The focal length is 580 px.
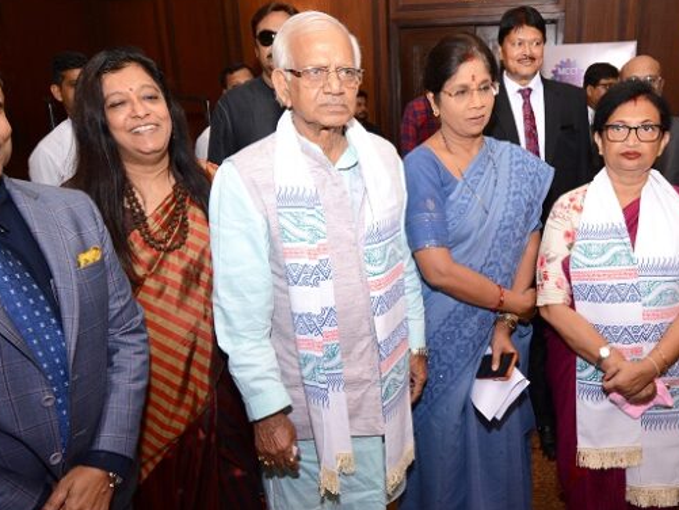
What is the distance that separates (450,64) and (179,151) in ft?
2.70

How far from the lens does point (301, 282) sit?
1482mm

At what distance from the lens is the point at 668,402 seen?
1.61 m

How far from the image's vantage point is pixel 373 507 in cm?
162

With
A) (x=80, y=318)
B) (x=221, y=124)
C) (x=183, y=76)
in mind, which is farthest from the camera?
(x=183, y=76)

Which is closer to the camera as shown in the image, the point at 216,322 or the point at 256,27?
the point at 216,322

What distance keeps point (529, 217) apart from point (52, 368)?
1354mm

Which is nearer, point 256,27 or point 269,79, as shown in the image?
point 269,79

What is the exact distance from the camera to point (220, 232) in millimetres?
1460

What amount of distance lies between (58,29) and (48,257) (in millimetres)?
5759

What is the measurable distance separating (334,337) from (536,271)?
0.76m

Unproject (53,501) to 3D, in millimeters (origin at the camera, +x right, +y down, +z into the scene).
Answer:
(-586, 507, 1223)

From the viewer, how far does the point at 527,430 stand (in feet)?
6.05

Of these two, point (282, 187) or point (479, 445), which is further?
point (479, 445)

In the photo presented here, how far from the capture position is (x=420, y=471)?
1874mm

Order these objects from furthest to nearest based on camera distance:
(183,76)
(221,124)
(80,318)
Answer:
1. (183,76)
2. (221,124)
3. (80,318)

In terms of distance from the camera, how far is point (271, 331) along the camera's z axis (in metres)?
1.57

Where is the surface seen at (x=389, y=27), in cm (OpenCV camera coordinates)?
(49, -218, 569)

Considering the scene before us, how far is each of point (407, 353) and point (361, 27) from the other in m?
4.80

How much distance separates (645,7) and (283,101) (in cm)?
498

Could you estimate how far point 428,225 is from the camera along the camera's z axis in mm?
1678

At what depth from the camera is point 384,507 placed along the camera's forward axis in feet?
5.38

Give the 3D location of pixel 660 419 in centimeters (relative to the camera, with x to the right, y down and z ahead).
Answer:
(95, 49, 165)
